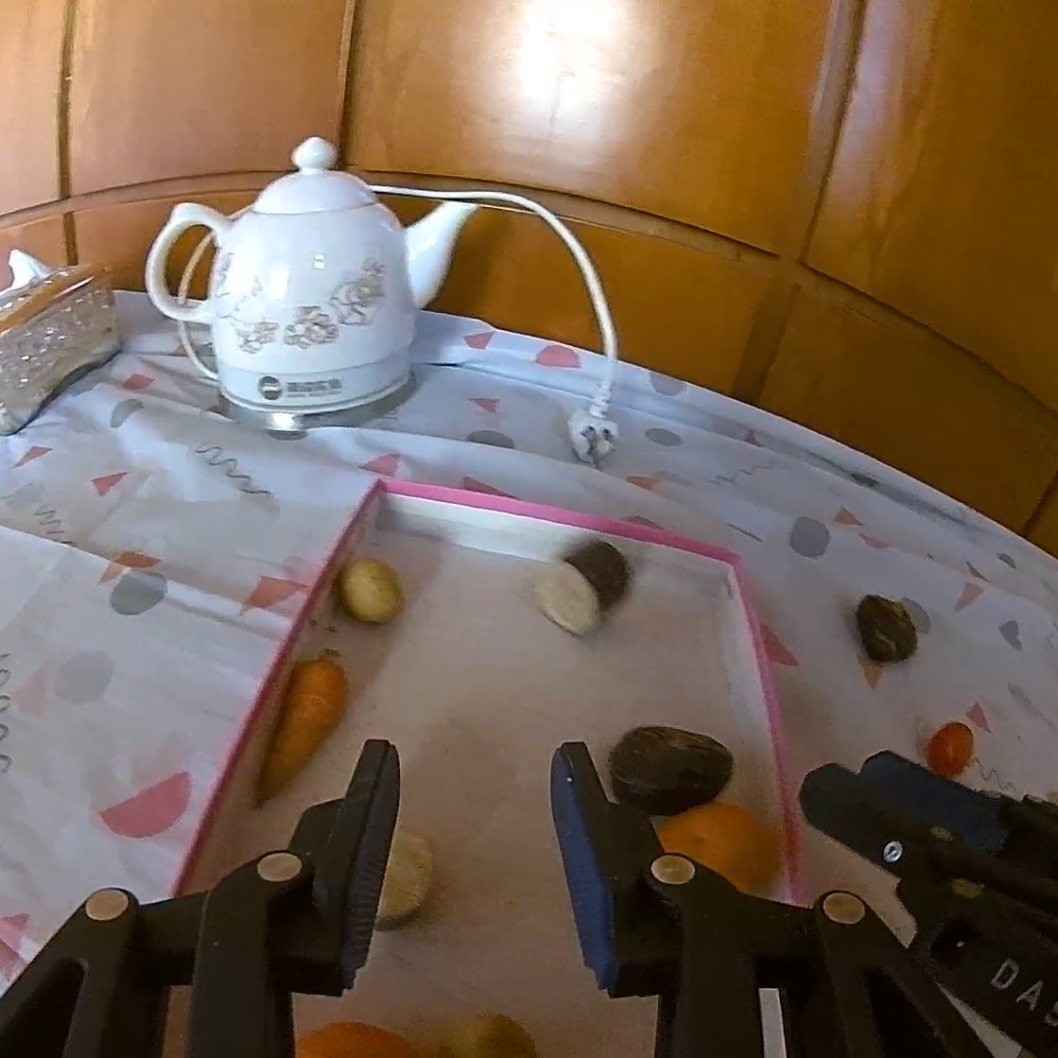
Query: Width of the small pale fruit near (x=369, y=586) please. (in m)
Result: 0.026 m, roughly.
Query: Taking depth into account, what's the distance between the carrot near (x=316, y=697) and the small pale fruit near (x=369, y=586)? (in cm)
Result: About 5.6 cm.
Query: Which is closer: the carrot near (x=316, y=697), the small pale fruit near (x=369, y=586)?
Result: The closer one is the carrot.
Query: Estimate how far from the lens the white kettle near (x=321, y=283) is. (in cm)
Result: Its depth is about 30.3 cm.
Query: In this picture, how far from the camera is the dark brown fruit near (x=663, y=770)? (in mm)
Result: Roughly 177 mm.
